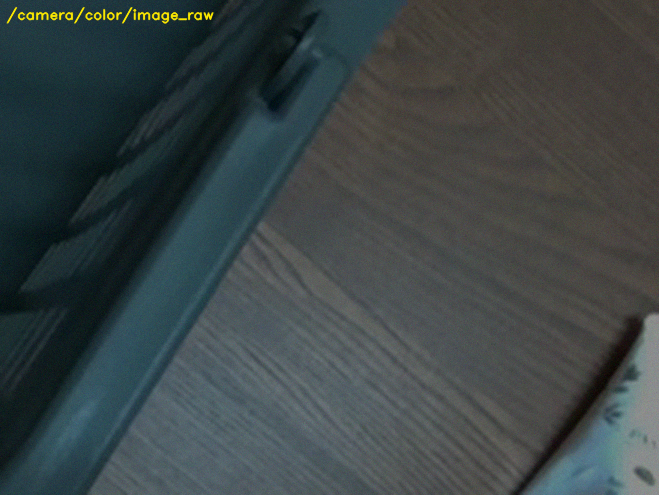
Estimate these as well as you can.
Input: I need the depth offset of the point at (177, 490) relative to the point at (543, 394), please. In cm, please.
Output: -7.0 centimeters.
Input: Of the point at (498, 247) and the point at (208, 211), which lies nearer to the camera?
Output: The point at (208, 211).
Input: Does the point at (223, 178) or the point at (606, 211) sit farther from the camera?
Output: The point at (606, 211).
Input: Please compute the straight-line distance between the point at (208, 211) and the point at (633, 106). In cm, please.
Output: 42.2 centimeters.
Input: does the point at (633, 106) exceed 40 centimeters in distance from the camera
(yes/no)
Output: Yes.
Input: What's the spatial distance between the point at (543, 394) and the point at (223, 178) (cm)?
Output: 36.7 centimeters.
